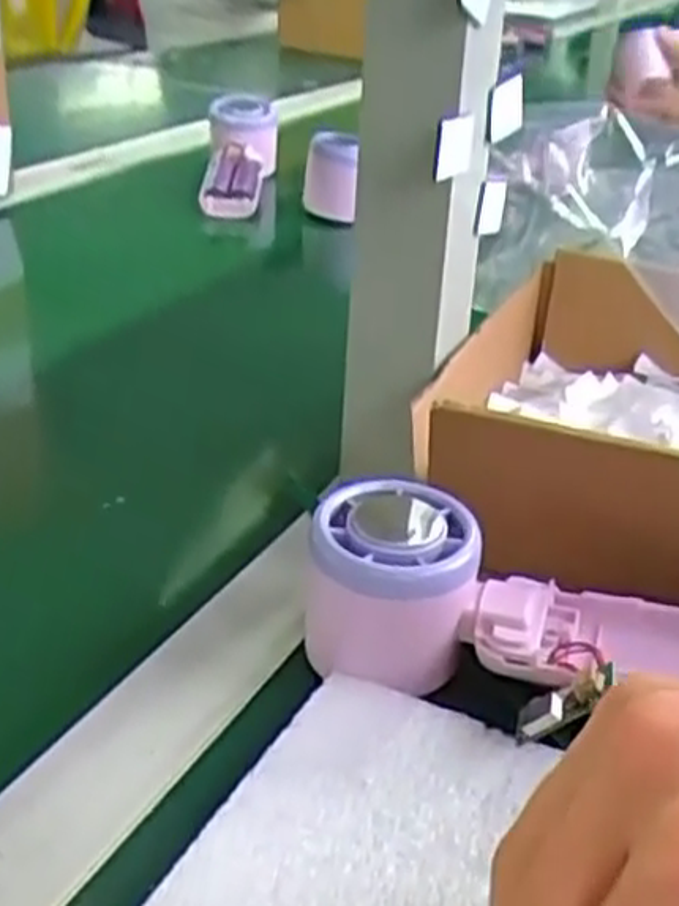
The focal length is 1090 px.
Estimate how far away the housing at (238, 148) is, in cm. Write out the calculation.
Edge pixels: (248, 93), (232, 220)
Physical span ≈ 10.3 cm
Span in pixels = √((248 - 232)² + (220 - 93)²) = 128 px
Distance = focal length × physical span / span in pixels = 1090 × 10.3 / 128 = 87.7 cm
